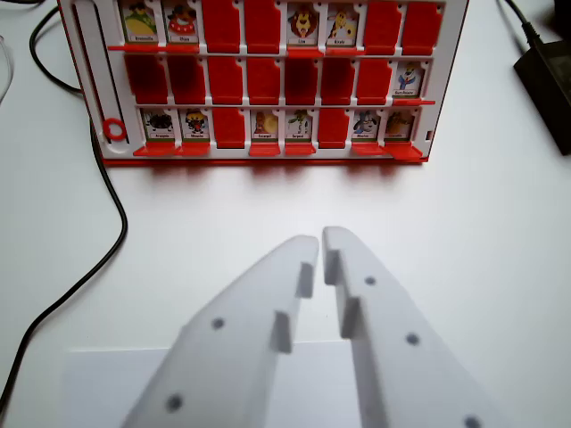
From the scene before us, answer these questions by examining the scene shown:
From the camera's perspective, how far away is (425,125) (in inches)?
11.28

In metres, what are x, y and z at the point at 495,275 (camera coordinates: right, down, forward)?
(0.189, 0.065, 0.284)

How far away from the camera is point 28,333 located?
242 millimetres

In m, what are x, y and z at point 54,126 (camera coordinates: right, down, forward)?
(-0.228, -0.077, 0.301)

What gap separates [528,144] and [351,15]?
239 mm

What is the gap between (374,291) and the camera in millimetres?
74

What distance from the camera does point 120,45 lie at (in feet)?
0.782

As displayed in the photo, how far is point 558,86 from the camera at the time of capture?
0.313 m

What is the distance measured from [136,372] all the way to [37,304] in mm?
100

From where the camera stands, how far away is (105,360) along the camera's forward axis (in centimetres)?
24.3

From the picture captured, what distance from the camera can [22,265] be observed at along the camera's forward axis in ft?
0.856

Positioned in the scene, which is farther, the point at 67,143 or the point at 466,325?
the point at 67,143

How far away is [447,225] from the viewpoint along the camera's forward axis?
29.7 cm

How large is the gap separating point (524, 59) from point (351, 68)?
0.758 feet

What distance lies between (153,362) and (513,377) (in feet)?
0.971

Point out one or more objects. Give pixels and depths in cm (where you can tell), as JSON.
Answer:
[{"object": "black cable", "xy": [111, 255]}, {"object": "white tabletop", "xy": [500, 223], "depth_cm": 30.0}]

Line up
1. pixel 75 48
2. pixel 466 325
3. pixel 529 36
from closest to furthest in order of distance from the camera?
pixel 75 48
pixel 466 325
pixel 529 36

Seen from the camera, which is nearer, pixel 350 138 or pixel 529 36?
pixel 350 138
